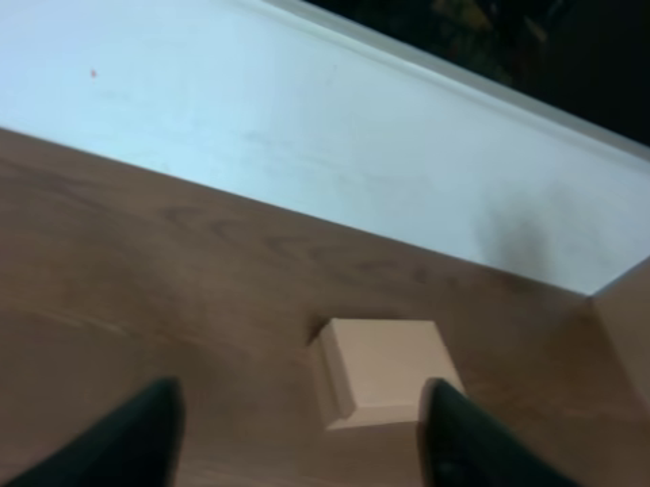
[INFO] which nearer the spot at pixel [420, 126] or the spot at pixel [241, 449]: the spot at pixel [241, 449]
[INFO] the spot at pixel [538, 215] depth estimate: 0.975 m
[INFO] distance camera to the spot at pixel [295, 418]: 0.647 m
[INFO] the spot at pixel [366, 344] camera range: 0.657 m
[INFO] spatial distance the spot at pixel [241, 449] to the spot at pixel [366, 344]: 0.228 m
